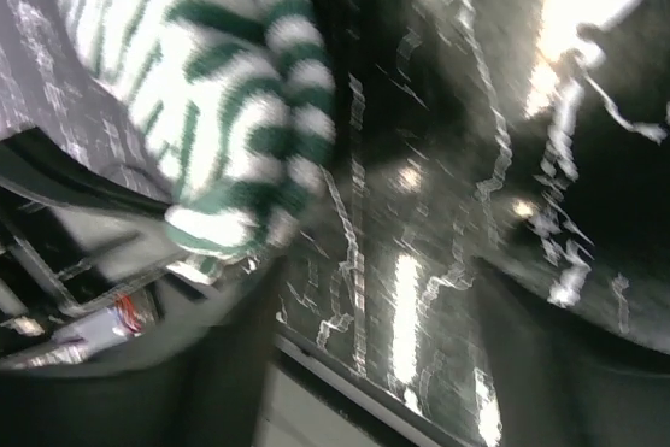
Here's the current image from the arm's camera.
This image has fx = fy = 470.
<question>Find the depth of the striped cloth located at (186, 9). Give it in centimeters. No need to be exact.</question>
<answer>13 cm</answer>
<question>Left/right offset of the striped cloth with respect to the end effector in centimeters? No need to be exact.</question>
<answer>5 cm left</answer>
